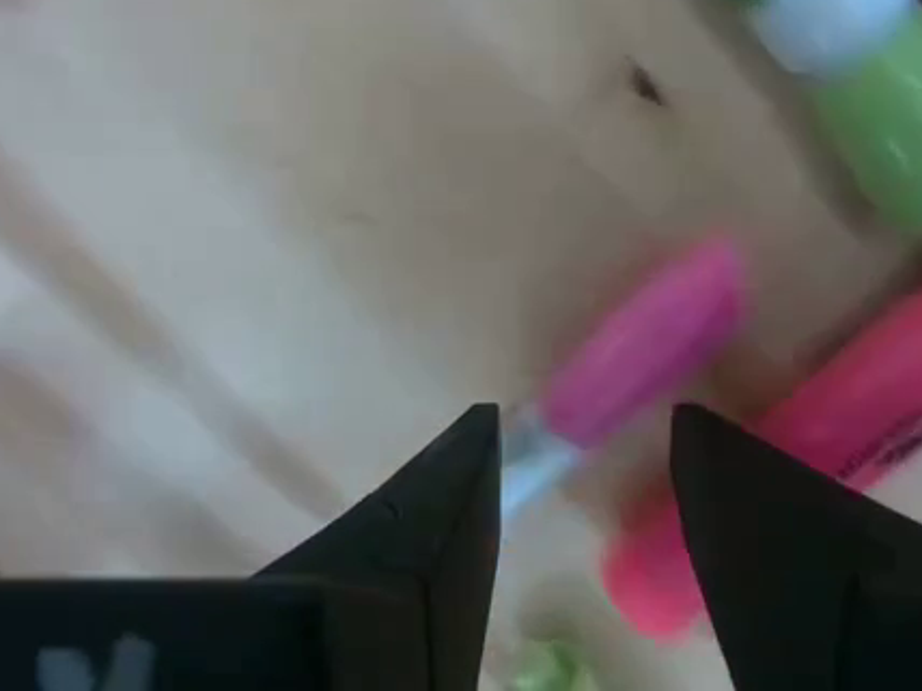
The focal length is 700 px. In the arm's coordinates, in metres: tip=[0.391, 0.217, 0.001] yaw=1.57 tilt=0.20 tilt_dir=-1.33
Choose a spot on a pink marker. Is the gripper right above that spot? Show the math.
Pink marker: at (647, 339)
Going straight down, the gripper lands at: (588, 416)
Gap right in the picture ≈ 0.008 m
Gap up in the picture ≈ 0.014 m
Picture right, in the arm's axes = (cos(yaw), sin(yaw)) = (cos(1.57), sin(1.57)) = (0.001, 1.000)
Picture up, in the arm's axes = (-sin(yaw), cos(yaw)) = (-1.000, 0.001)
Move = gap right × picture right + gap up × picture up = 0.008 × (0.001, 1.000) + 0.014 × (-1.000, 0.001) = (-0.014, 0.008) m
Target = tip + move = (0.391, 0.217) + (-0.014, 0.008) = (0.377, 0.225) m
Distance to move = √((-0.014)² + 0.008²) = 0.016 m
Lined up (within 0.02 m)? 0.016 < 0.02, so yes
